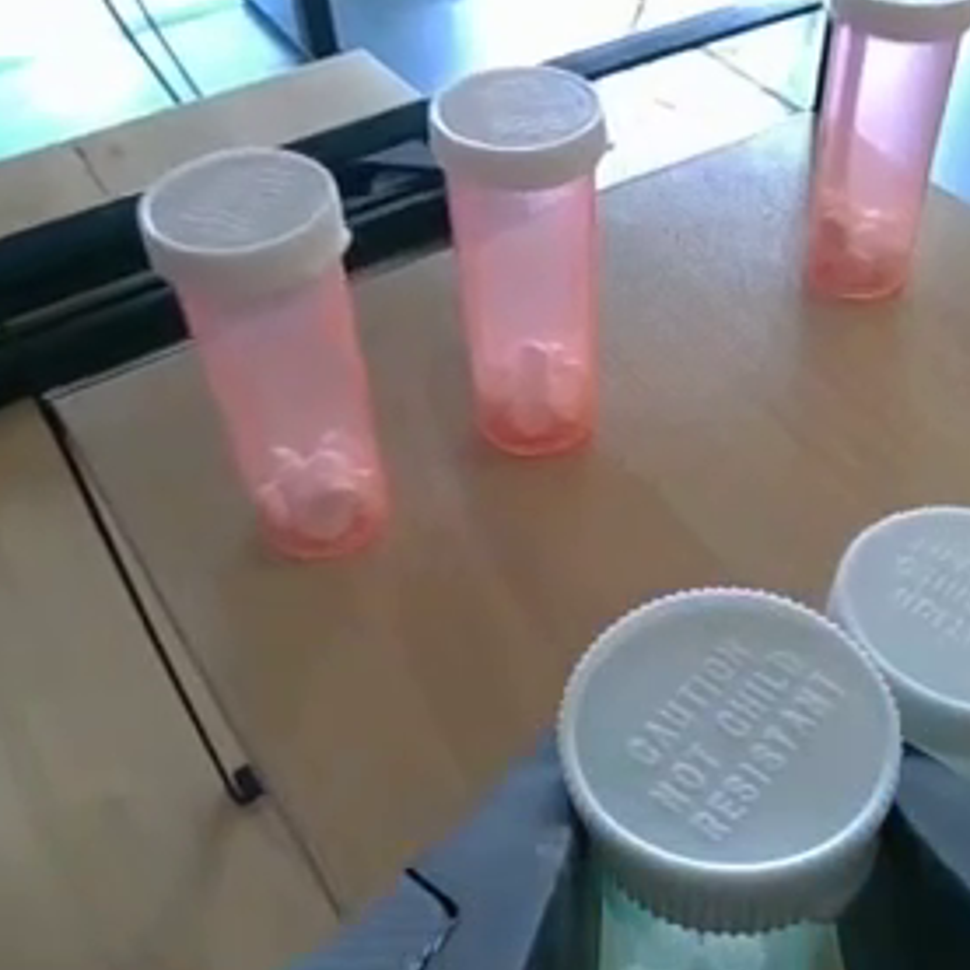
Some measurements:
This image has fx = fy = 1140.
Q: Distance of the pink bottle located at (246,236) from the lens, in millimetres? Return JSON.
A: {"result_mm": 152}
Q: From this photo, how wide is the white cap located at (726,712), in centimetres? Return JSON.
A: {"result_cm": 2.6}
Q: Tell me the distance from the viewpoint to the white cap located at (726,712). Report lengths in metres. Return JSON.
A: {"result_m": 0.091}
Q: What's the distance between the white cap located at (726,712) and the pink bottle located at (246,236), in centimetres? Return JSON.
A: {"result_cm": 10.1}
